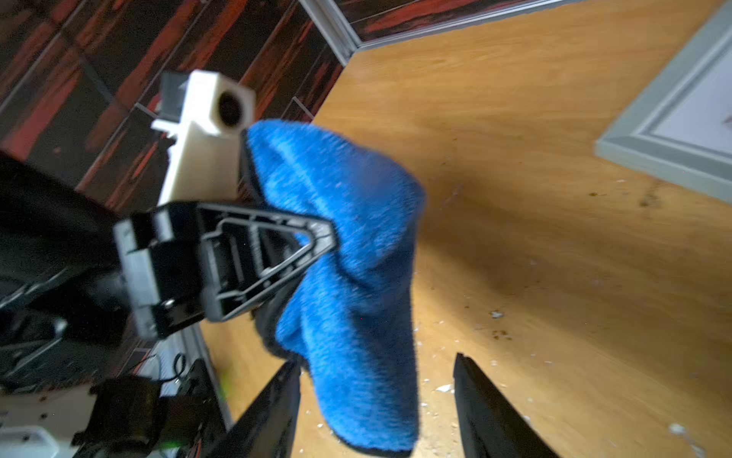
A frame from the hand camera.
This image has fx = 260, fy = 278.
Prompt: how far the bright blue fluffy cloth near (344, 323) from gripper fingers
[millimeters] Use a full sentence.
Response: The bright blue fluffy cloth sits 25 mm from the gripper's fingertips.

